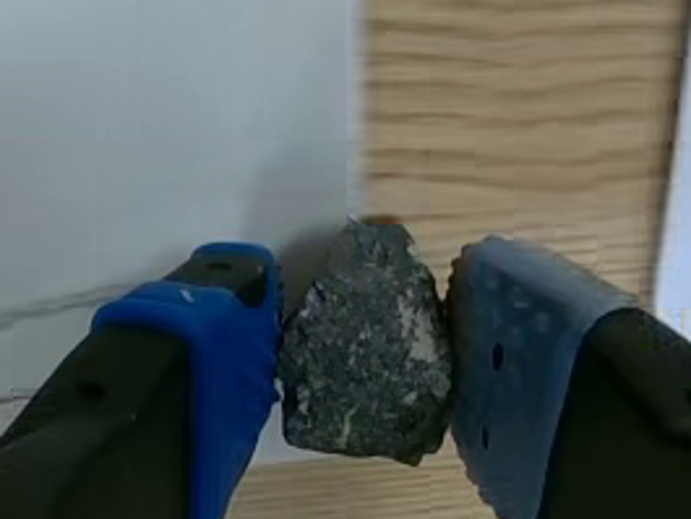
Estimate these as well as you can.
Input: Could you check if the mineral at pixel x=366, y=340 is closer to the camera than 30cm? Yes or no?
Output: Yes.
Input: Straight-line distance, pixel x=520, y=225 to the mineral at pixel x=366, y=340? I need it in centimeters. Number only.
Output: 2.6
Input: So how far away from us is pixel x=689, y=275 in this picture? I need it in centimeters. Number only.
Output: 14.2
Input: is the white streak plate at pixel x=32, y=6 closer than 8cm to the camera
Yes or no?
Output: No.
Input: Pixel x=102, y=191 — depth? I need it in centimeters. Number only.
Output: 11.1
Input: How far does the camera sit from pixel x=105, y=397? I need it in centimeters. Number only.
Output: 9.6
